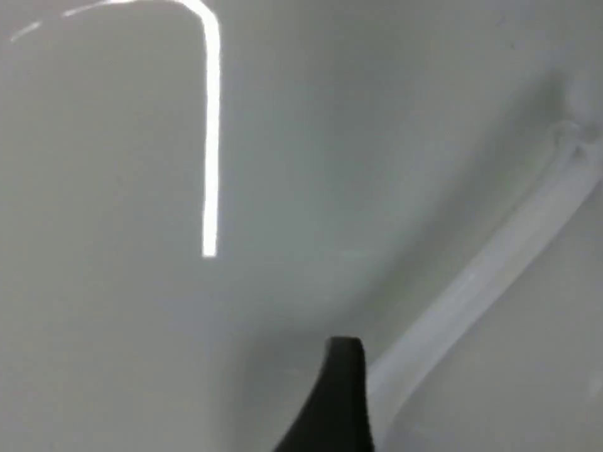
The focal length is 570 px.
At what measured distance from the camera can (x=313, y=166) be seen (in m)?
0.156

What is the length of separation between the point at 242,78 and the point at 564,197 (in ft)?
0.300

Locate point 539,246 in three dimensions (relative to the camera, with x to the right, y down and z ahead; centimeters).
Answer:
(6.1, 0.5, 14.7)

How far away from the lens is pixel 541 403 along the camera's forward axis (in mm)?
146

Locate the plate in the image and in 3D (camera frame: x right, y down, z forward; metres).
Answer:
(81, 251), at (-0.063, 0.007, 0.163)

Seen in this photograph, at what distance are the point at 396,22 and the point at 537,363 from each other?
0.317ft

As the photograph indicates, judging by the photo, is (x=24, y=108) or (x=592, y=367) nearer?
(x=592, y=367)

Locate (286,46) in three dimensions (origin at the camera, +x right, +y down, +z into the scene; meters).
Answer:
(-0.004, -0.050, 0.158)

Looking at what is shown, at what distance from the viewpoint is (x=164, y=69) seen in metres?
0.163

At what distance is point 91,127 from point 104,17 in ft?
0.106

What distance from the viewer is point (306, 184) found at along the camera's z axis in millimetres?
156

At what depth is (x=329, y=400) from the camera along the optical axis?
0.297 ft

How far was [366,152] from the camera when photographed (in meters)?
0.154

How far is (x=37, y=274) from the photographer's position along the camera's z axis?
164 mm

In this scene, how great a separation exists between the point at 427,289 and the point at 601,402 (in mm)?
50

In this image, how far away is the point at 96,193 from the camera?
0.163 m
